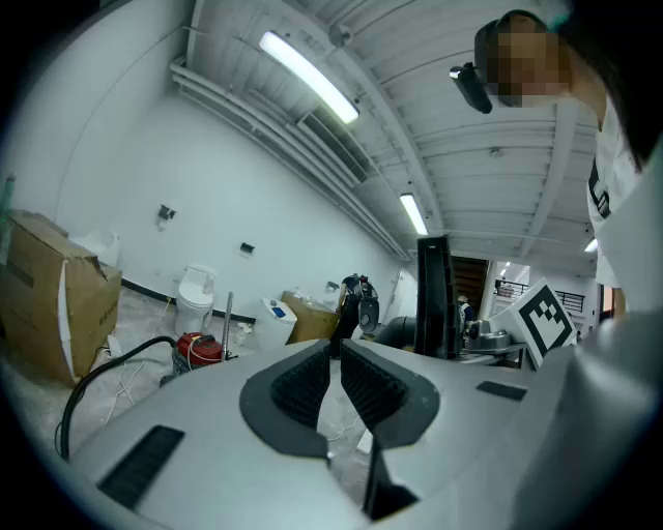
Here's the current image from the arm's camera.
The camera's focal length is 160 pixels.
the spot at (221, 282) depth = 1.819 meters
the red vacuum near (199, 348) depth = 0.583 meters
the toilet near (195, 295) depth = 1.134 meters
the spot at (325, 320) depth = 2.021 meters
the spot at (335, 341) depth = 2.051 meters
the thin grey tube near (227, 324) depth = 0.747 meters
